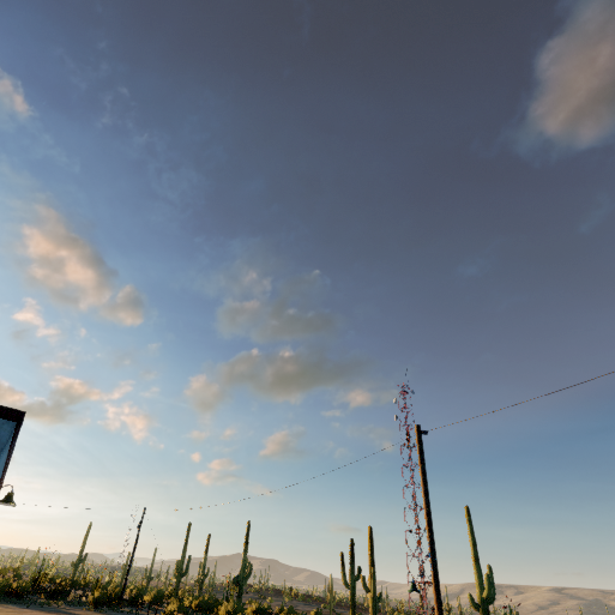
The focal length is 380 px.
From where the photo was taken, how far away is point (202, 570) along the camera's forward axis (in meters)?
51.8

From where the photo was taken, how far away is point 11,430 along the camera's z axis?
8239 mm

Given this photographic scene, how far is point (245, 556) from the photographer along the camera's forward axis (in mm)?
40442

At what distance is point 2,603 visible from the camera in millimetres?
27330

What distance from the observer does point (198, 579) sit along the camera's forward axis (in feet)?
166

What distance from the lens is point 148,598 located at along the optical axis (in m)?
39.6

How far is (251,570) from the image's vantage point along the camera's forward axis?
3961 centimetres
